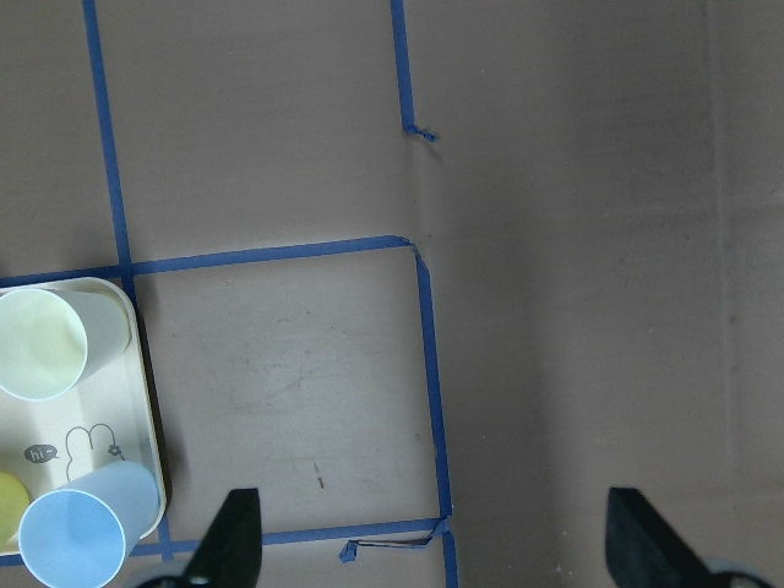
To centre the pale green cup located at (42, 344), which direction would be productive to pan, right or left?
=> left
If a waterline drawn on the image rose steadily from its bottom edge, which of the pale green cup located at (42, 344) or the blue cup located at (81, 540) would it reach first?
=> the blue cup
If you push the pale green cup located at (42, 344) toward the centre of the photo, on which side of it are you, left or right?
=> left
